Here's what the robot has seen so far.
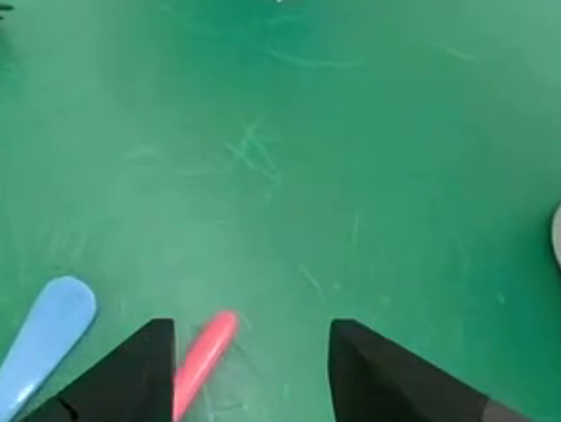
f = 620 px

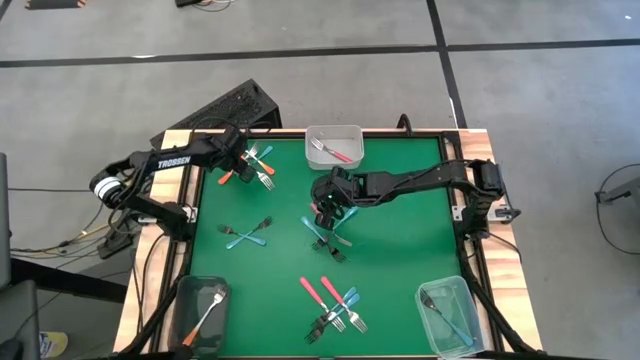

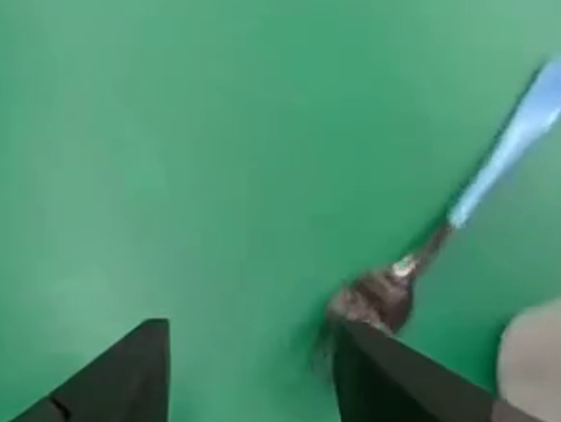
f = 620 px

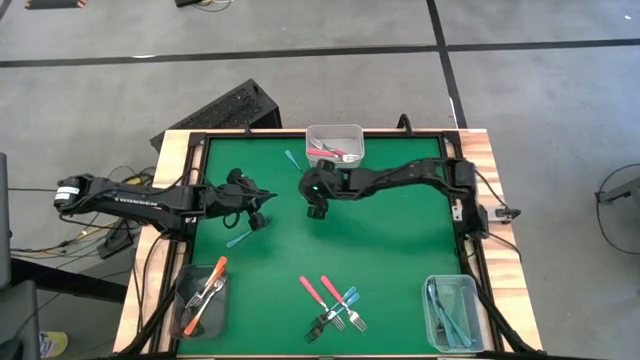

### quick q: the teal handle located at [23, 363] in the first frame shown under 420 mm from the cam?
Yes

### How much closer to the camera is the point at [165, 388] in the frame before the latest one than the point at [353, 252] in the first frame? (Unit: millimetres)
147 mm

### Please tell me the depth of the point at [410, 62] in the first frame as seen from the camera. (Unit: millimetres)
282 mm

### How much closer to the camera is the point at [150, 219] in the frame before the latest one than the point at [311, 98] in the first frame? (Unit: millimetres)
91 mm

